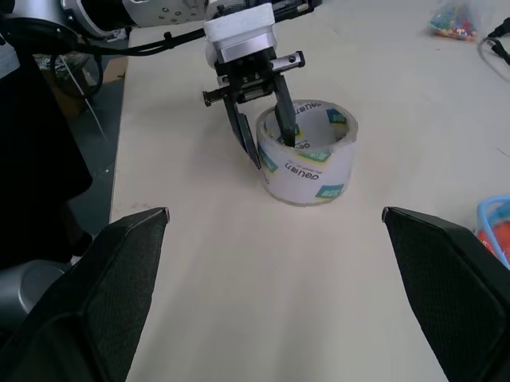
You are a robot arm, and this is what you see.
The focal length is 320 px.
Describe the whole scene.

A robot arm with a two-fingered gripper has one finger inside a roll of clear tape that sits on a pale tabletop. Two dark gripper fingers frame the bottom of the view. A clear bag of colorful items, a dark cable and part of a blue-rimmed container are visible toward the right.

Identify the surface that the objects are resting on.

A pale, plain tabletop

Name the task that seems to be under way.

Grasping a roll of tape

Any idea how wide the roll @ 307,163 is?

about 7.8 cm

